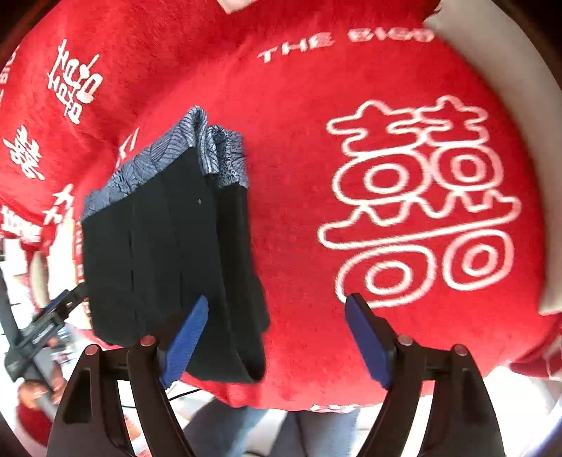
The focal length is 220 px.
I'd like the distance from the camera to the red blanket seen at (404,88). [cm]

The depth of the red blanket seen at (404,88) is 12.6 centimeters.

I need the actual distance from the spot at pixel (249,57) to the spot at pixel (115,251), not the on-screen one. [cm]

From the spot at pixel (249,57) to the spot at pixel (115,251) it is 25.5 centimeters.

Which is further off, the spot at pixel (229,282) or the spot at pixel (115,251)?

In terms of distance to the camera, between the spot at pixel (229,282) and the spot at pixel (115,251) the larger belongs to the spot at pixel (115,251).

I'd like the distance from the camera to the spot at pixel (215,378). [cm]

From the lens, the spot at pixel (215,378) is about 12.4 centimeters away.

